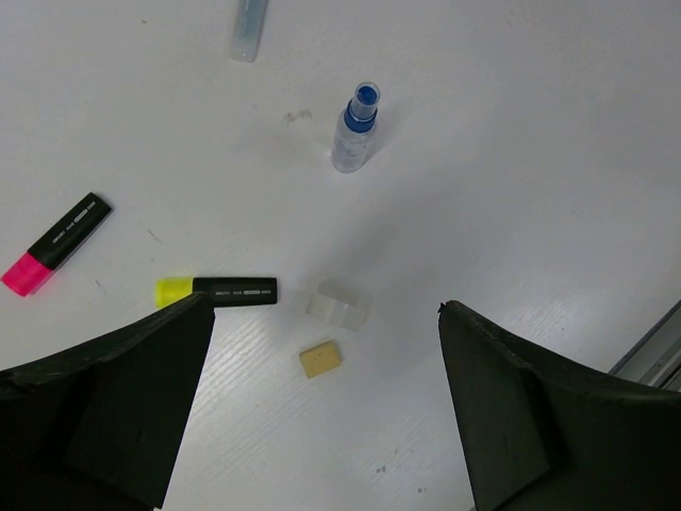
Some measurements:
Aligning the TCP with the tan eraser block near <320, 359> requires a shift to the left.
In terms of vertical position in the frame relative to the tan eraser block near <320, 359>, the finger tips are further up.
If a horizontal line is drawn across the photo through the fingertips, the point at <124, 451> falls below it.
